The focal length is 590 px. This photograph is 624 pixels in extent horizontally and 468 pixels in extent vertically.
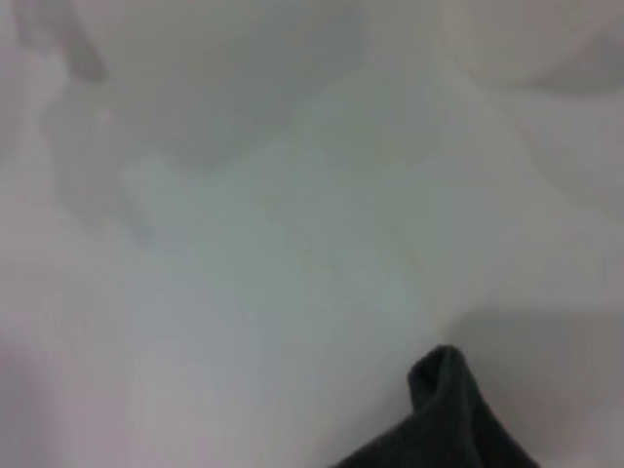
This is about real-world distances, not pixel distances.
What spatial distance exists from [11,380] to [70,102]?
110 millimetres

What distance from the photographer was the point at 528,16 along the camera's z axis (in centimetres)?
25.5

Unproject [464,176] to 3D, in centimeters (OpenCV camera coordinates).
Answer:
(5.9, -2.4, 24.0)

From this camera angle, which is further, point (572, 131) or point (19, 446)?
point (572, 131)

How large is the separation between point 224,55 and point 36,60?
0.250ft

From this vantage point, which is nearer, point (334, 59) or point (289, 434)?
point (289, 434)

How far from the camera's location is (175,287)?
227 millimetres

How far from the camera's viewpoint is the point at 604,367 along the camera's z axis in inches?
8.90

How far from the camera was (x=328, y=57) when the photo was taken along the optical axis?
0.816 feet

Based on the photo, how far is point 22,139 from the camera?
9.31 inches

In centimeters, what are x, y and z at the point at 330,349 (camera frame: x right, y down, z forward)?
(0.4, 4.3, 22.4)

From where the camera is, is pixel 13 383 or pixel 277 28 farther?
pixel 277 28

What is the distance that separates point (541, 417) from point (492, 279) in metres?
0.05

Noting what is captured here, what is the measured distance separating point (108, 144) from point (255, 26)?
0.257 ft

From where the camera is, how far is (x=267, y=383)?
22.0cm

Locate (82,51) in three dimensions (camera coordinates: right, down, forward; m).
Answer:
(-0.097, -0.076, 0.245)

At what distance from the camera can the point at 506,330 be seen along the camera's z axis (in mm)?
228

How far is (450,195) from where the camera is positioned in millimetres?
238

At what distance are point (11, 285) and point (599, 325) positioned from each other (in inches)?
8.83

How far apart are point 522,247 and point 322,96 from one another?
10.1 cm

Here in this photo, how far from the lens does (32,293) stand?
224 mm
